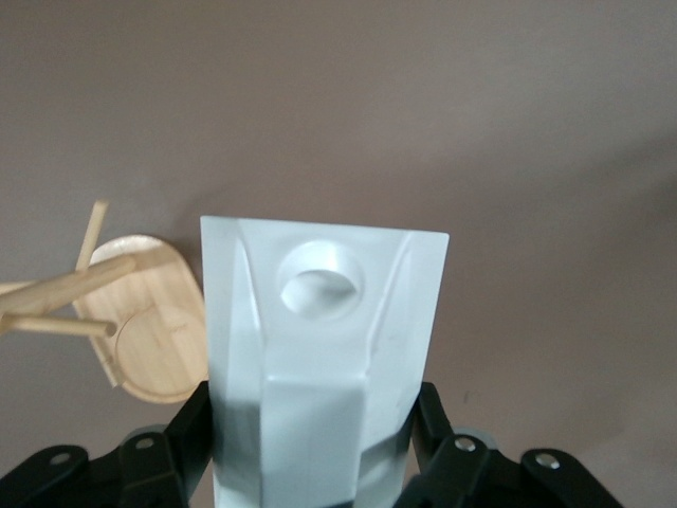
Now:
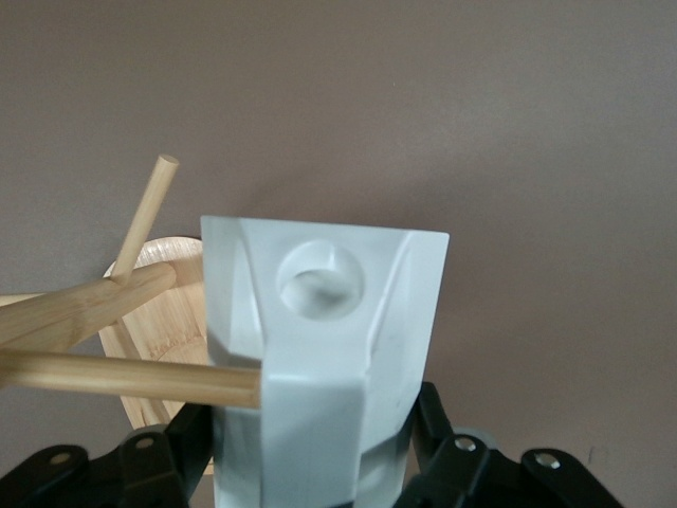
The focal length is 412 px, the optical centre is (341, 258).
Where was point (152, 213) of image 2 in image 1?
[95, 232]
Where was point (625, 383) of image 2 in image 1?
[494, 342]
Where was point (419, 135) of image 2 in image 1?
[318, 153]
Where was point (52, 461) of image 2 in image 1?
on the gripper
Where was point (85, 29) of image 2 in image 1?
[60, 86]
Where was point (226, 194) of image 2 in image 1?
[171, 203]
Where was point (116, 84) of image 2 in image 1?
[86, 125]
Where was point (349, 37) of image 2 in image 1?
[260, 80]
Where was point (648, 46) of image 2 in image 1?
[511, 73]
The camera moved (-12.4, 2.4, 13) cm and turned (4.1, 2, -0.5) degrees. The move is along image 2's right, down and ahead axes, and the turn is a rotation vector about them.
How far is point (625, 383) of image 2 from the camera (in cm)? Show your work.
Same point in image 1: (494, 342)
Lens distortion: small
Corrected for the turn = (494, 342) rotated by (-4.1, -2, 0.5) degrees = (479, 373)
Parallax in x = 479 - 625 = -146 px
Pixels from centre = 479 - 341 = 138 px
Depth = (focal length * move right - pixels from centre * move ahead) / parallax = (412 * (-12.4) - 138 * 13) / (-146) = (-5108.8 - 1794) / (-146) = -6902.8 / (-146) = 47.3 cm
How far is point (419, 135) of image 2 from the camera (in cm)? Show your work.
Same point in image 1: (318, 153)
Lens distortion: small
Corrected for the turn = (318, 153) rotated by (-4.1, -2, 0.5) degrees = (305, 183)
Parallax in x = 305 - 419 = -114 px
Pixels from centre = 305 - 341 = -36 px
Depth = (focal length * move right - pixels from centre * move ahead) / parallax = (412 * (-12.4) - (-36) * 13) / (-114) = (-5108.8 - (-468)) / (-114) = -4640.8 / (-114) = 40.7 cm
